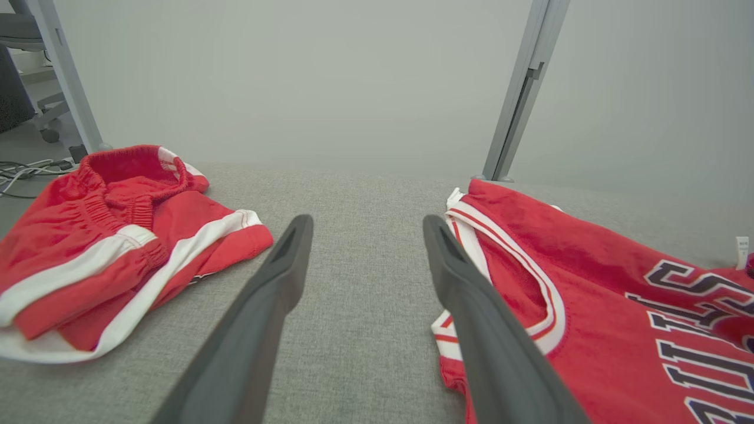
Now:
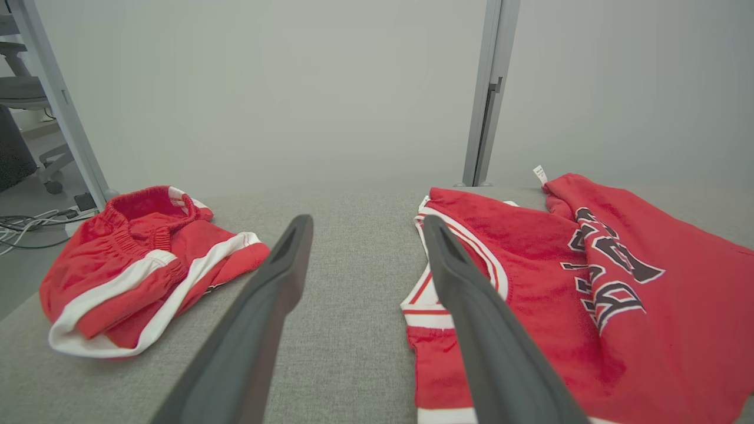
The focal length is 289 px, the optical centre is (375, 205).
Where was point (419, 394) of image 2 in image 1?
out of view
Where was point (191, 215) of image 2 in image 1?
[182, 184]
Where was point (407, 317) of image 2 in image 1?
[440, 344]
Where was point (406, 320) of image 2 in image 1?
[438, 348]
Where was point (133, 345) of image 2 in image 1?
[91, 347]
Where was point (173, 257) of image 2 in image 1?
[152, 236]
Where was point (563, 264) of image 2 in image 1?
[622, 290]
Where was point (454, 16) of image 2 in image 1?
out of view
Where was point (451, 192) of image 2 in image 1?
[496, 189]
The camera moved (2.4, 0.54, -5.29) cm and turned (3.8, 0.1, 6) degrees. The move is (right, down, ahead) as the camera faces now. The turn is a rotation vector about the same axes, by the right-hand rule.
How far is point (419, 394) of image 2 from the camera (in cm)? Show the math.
Match in image 1: out of view, so can't triangulate
Depth by eye ≈ 17.4 cm
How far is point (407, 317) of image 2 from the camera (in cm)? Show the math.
Match in image 1: (440, 344)
Lens distortion: small
Without the rotation = (440, 344) rotated by (-3.8, -0.1, -6) degrees = (457, 360)
Disparity in x = 457 - 407 = 50 px
Pixels from centre = 457 - 375 = 82 px
Depth = (focal length · move right - pixels from centre · move ahead) / disparity = (289 · 2.4 - 82 · (-5.29)) / 50 = (693.6 - (-433.78)) / 50 = 1127.38 / 50 = 22.5 cm
